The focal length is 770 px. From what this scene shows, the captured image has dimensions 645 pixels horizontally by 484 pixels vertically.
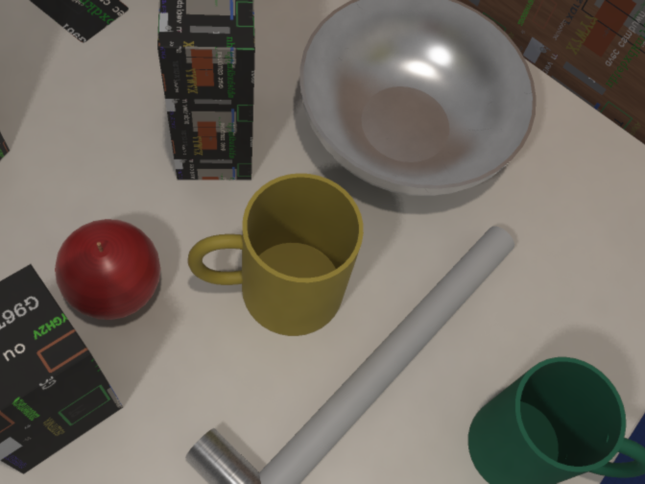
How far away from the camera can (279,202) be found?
536mm

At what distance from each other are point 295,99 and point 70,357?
1.065 feet

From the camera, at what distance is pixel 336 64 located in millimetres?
656

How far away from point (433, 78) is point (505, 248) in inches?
6.93

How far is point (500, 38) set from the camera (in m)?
0.643

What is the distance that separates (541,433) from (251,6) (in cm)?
36.1

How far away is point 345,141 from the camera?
2.098ft

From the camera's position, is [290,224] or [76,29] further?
[76,29]

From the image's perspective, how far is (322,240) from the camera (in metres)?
0.585

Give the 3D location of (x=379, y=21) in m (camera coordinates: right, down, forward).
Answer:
(0.049, -0.189, 0.663)

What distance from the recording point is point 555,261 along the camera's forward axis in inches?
24.56

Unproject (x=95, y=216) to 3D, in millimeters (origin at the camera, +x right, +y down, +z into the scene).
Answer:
(-174, -20, 602)

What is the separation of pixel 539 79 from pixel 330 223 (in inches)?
10.95

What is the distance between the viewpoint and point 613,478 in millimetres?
1201

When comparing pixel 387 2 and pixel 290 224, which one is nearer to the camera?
pixel 290 224

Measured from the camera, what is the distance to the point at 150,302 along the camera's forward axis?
1.893 feet

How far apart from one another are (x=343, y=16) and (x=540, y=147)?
0.204 meters

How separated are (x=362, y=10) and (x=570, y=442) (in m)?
0.380

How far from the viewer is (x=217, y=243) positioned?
50.1cm

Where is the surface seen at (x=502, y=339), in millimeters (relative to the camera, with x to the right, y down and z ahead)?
(139, 75, 591)
